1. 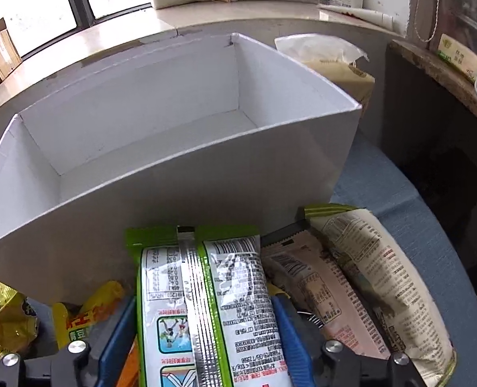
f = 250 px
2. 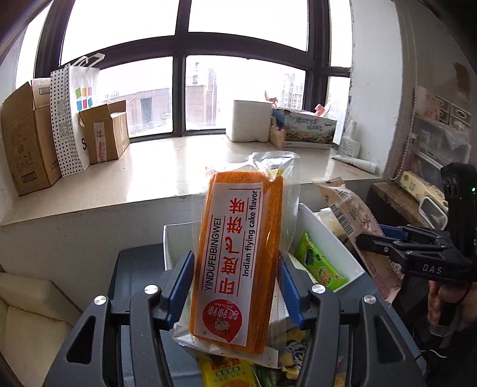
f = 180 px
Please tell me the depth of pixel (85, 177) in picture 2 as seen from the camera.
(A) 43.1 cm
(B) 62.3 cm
A
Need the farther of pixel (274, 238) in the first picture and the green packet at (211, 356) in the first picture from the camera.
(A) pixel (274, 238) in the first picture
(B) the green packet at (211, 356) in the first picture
A
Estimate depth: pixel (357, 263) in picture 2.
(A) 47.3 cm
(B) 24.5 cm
B
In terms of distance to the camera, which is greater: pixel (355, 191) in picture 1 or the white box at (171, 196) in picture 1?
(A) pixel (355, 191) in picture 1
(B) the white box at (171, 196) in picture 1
A
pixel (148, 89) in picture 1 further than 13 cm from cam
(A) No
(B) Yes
B
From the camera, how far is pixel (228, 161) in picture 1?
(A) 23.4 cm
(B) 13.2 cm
B
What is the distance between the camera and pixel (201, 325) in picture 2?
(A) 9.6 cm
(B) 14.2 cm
A
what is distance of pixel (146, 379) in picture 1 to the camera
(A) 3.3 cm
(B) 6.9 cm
B
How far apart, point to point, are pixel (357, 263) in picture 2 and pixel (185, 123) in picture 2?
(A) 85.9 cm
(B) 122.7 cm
A
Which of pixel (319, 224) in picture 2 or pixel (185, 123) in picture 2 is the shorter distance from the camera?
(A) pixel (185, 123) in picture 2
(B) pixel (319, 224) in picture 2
B
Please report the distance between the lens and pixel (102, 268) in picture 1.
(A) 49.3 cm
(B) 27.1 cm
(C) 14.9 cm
C
